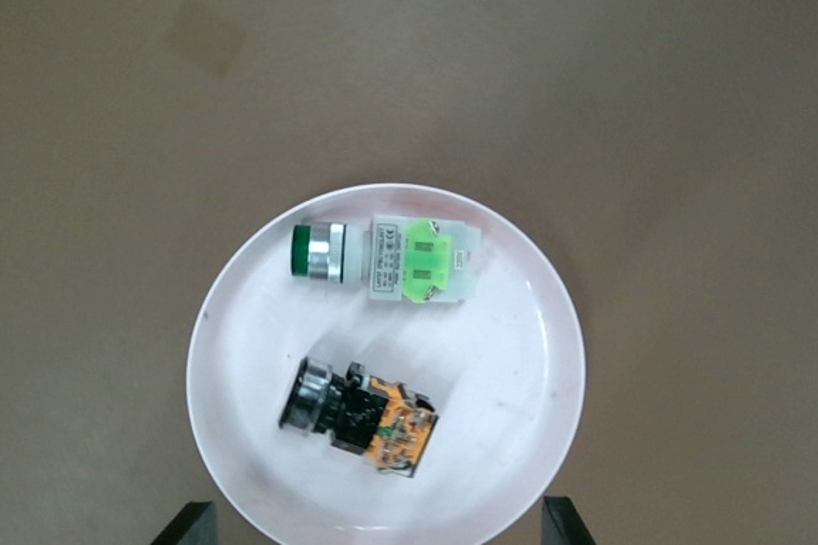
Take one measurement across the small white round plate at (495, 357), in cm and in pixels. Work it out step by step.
Physical span ≈ 18.5 cm
Edges: (187, 377), (583, 377)
Span in pixels = 583 - 187 = 396 px
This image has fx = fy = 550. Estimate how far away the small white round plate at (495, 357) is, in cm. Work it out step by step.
Distance = focal length * physical span / span in pixels = 550 * 18.5 / 396 = 25.7 cm
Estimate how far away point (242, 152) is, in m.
0.251
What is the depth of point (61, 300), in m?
0.250
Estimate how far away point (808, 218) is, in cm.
29.0
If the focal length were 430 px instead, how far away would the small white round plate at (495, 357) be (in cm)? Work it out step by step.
Distance = focal length * physical span / span in pixels = 430 * 18.5 / 396 = 20.1 cm
